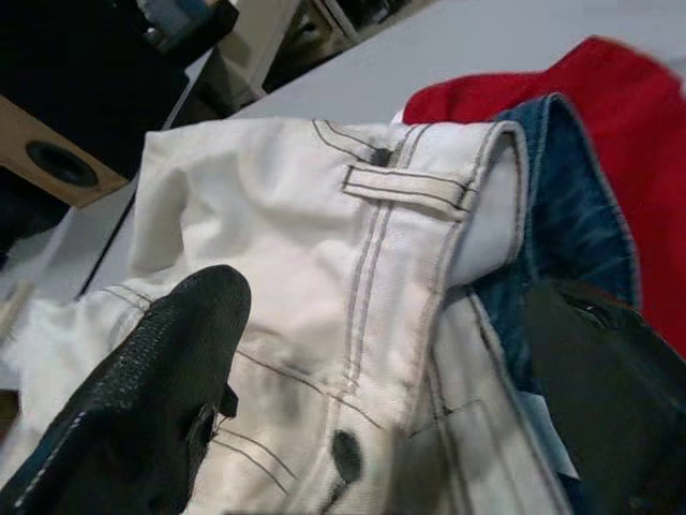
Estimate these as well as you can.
(1) Is the point at (449, 374) or is the point at (306, 149) the farther one from the camera?
Solution: It would be the point at (306, 149).
(2) How far is it from the point at (167, 344) over to the white waistband located at (371, 289)? No need to be exact.
Solution: That's roughly 3 inches.
(3) How far would I have to move to get from the point at (242, 309) to the point at (601, 236) in a straight line? No need to be exact.
Solution: That's roughly 5 inches.
(4) Camera distance of the white waistband located at (371, 289)? No need to be exact.
Solution: Approximately 5 inches.
(5) Which is farther away in this picture, the point at (242, 309) or the point at (612, 238)?
Solution: Probably the point at (612, 238).
(6) So how far away from us is the point at (445, 92) in this picture? No need to be exact.
Solution: Approximately 11 inches.
